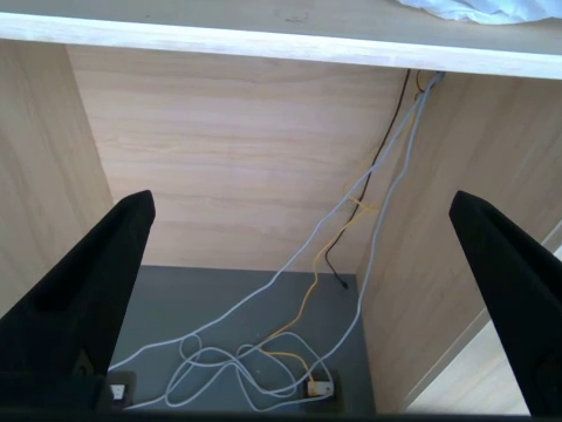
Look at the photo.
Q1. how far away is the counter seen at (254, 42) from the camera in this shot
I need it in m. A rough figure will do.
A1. 0.23 metres

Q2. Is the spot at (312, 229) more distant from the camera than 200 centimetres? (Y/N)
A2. N

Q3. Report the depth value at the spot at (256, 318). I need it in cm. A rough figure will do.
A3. 129 centimetres

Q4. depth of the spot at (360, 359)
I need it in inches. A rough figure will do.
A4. 49 inches

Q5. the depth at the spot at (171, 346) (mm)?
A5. 1222 millimetres

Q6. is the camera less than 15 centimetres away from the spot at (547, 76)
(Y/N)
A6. N

